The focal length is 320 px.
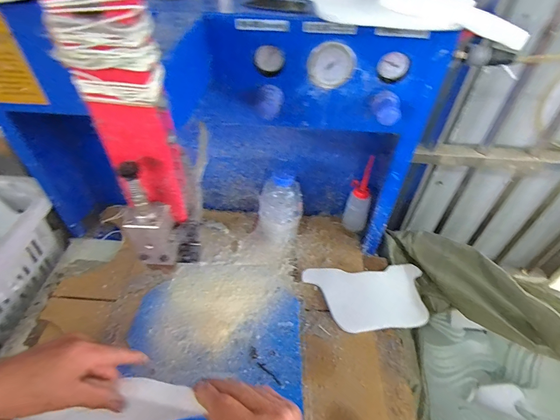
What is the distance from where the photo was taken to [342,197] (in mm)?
717

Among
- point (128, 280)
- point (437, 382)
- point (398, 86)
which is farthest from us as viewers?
point (437, 382)

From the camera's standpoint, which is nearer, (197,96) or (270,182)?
(197,96)

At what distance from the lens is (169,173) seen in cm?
31.6

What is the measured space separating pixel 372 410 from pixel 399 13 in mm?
553

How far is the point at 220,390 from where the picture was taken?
0.990 feet

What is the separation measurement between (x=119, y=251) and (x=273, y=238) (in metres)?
0.333

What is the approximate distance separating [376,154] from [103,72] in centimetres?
51.0

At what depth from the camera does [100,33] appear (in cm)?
22.2

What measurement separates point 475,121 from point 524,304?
0.346m

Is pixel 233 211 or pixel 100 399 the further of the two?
pixel 233 211

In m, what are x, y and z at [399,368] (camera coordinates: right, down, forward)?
(0.201, 0.267, 0.537)

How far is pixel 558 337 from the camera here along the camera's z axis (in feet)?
1.650

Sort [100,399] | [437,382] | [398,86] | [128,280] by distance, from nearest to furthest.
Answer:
1. [100,399]
2. [398,86]
3. [128,280]
4. [437,382]

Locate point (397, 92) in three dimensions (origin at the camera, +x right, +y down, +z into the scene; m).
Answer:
(0.160, -0.159, 0.433)

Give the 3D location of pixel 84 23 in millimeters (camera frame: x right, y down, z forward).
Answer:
(-133, -127, 218)

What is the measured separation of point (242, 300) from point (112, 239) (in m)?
0.351

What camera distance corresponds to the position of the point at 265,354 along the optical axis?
1.760 ft

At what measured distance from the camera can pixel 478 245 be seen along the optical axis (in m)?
0.883

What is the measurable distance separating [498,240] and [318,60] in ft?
2.459

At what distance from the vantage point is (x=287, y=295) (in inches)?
24.16

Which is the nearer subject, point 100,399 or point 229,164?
point 100,399

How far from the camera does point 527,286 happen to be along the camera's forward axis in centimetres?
68.0
